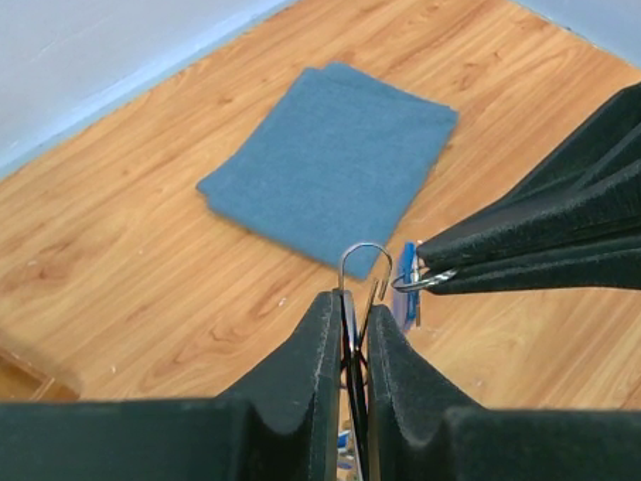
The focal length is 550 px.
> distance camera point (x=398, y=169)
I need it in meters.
0.587m
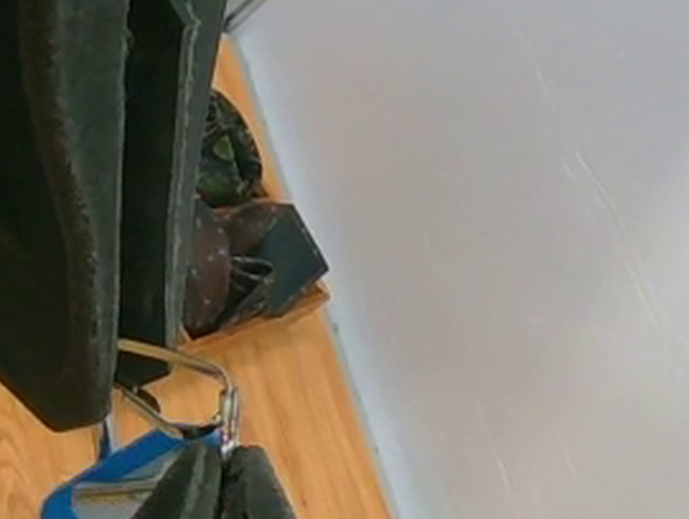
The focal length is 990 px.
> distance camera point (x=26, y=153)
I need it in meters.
0.114m
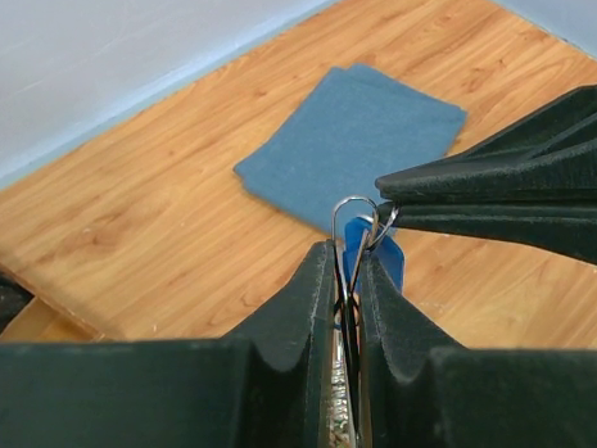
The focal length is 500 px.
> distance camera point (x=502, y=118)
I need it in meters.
0.631m
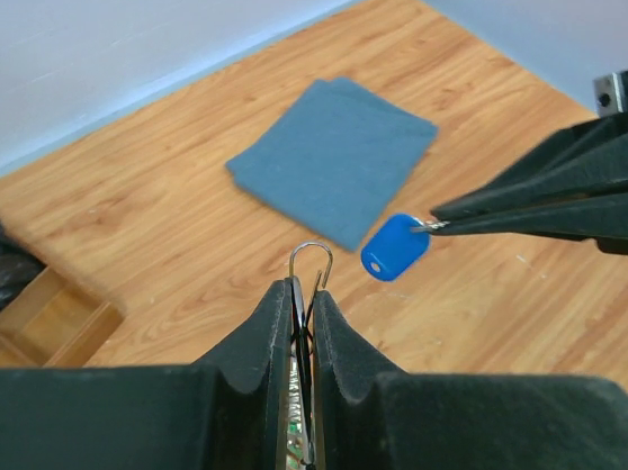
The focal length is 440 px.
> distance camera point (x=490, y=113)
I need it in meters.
0.675m
